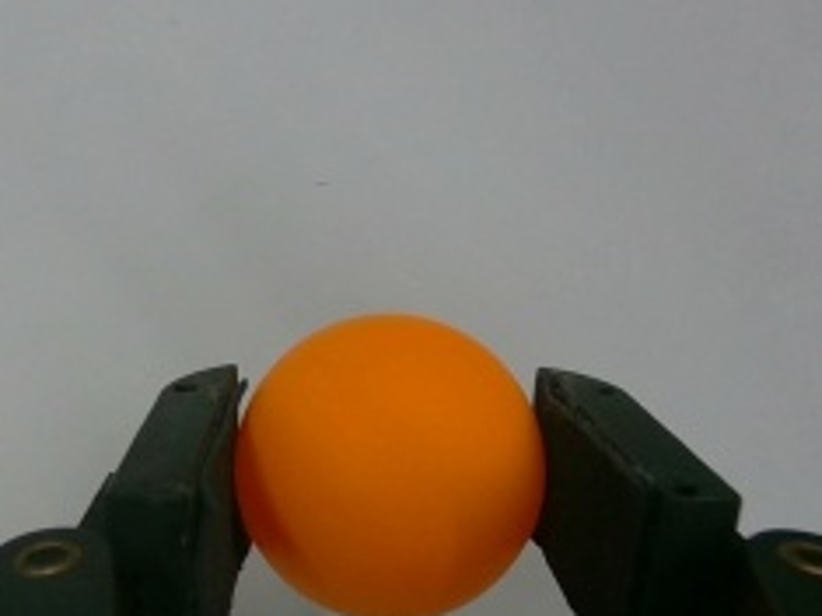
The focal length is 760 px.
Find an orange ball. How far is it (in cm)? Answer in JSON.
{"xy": [390, 435], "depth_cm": 7.5}
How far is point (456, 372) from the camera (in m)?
0.079
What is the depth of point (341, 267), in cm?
18.4
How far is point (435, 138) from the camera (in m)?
0.205
